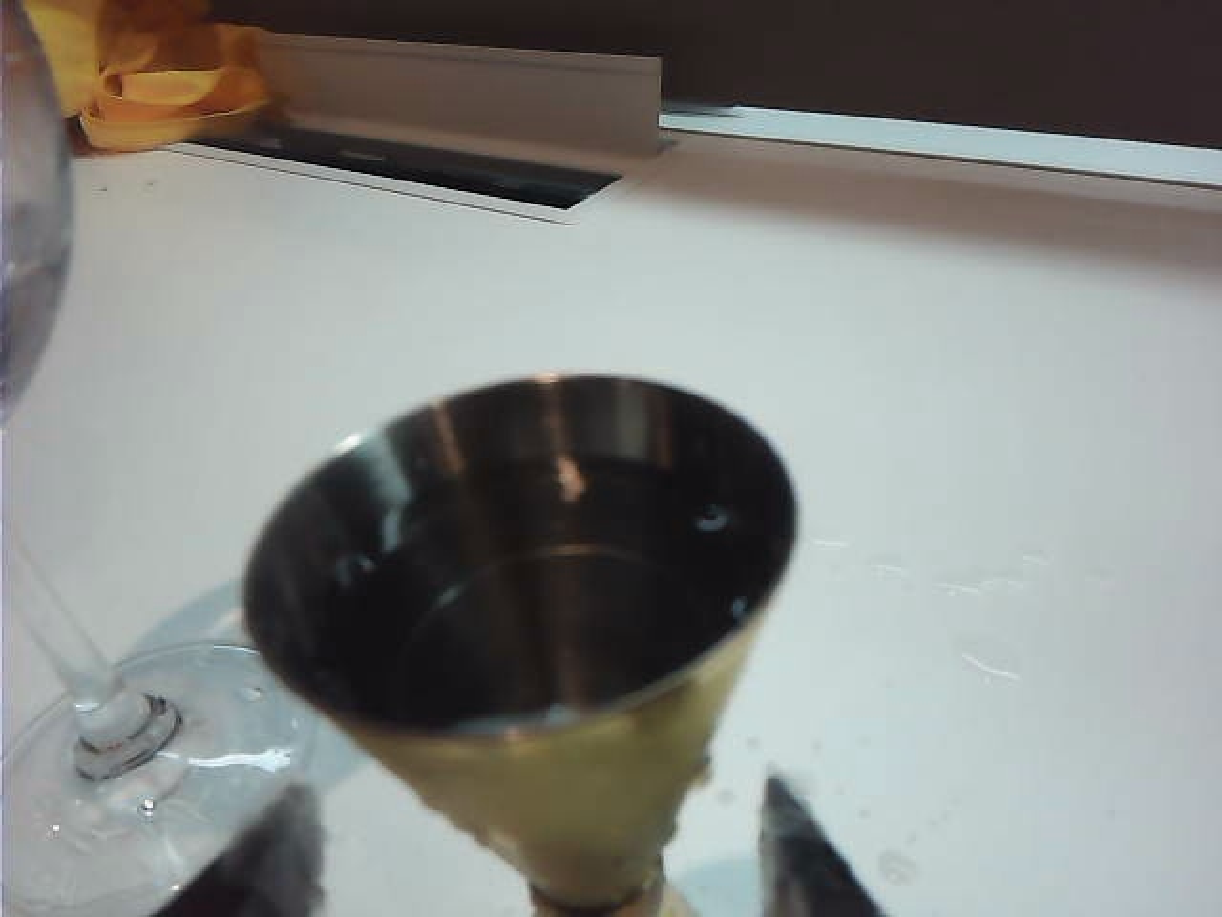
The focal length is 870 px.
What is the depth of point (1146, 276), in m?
0.34
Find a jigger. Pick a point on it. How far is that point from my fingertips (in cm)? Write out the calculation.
Where the fingertips would meet: pixel (540, 794), depth ≈ 9.6 cm
Jigger: pixel (516, 587), depth ≈ 8.8 cm
Forward = object depth - fingertip depth = 8.8 - 9.6 = -0.8 cm
Right of the fingertips ≈ -0.2 cm
Down from the fingertips ≈ -2.4 cm
Straight-line distance = √(forward² + right² + down²) = √((-0.8)² + (-0.2)² + (-2.4)²) = 2.5 cm
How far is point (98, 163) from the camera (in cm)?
60.8
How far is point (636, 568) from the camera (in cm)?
8.6
